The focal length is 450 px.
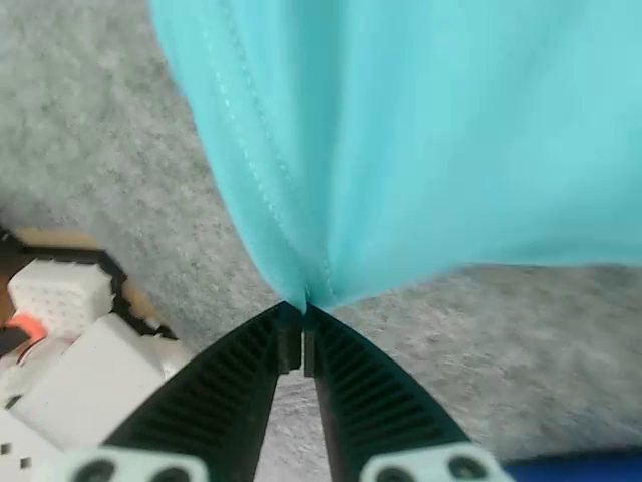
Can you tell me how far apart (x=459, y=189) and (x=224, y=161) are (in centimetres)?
7.0

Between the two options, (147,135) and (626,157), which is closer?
(626,157)

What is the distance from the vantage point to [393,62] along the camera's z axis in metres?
0.11

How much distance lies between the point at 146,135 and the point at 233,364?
9.4cm

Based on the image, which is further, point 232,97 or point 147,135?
point 147,135

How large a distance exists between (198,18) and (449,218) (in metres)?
0.09

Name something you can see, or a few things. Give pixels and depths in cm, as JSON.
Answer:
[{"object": "teal shirt", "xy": [401, 132], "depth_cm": 11.9}]

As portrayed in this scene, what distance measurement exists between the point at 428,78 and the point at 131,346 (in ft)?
0.58

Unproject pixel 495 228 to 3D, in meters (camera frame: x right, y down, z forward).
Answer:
(0.045, -0.004, 0.125)

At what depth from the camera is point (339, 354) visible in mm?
110

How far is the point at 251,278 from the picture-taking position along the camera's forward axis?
0.18 meters

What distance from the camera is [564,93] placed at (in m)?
0.10

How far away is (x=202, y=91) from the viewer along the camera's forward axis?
0.421ft

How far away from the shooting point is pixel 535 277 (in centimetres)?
13.7

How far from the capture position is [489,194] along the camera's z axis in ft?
0.39

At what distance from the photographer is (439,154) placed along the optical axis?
119 mm

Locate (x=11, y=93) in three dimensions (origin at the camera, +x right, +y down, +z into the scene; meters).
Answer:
(-0.119, -0.055, 0.168)
